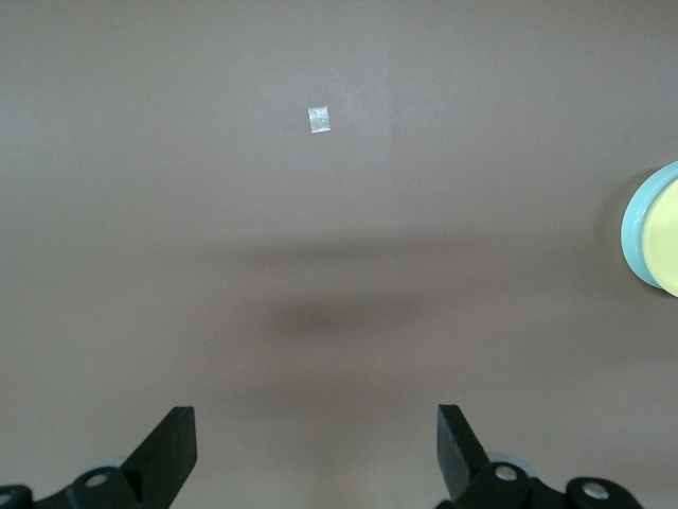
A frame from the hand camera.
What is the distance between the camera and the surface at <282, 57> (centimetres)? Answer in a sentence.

The surface at <282, 57> appears at a camera distance of 50.2 centimetres.

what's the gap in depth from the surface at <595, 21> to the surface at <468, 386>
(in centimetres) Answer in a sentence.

The front-to-back separation from the surface at <595, 21> back to the surface at <468, 386> is 11.3 centimetres.

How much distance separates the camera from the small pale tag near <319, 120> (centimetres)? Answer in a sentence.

The camera depth at the small pale tag near <319, 120> is 51.9 centimetres.

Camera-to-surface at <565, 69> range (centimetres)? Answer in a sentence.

The camera sees the surface at <565, 69> at a depth of 50.3 centimetres.

